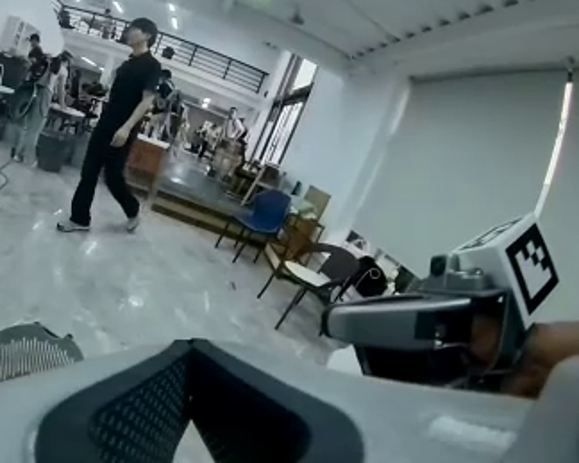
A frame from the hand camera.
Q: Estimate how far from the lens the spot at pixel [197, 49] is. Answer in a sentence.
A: Its depth is about 3.85 m.
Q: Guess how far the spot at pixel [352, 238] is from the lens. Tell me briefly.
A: 3.15 m from the camera.
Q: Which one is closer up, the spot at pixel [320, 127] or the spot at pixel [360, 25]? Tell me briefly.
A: Should be the spot at pixel [360, 25].
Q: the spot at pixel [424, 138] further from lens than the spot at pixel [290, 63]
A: no
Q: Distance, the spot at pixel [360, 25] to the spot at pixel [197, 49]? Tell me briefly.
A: Best guess: 2.74 m.
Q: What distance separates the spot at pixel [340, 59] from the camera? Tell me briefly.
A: Estimated at 3.55 m.
